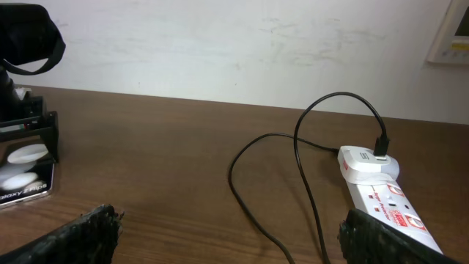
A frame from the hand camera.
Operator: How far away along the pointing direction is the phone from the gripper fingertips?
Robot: Around 0.251 metres.
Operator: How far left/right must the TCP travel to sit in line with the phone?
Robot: 0.334 metres to the left.
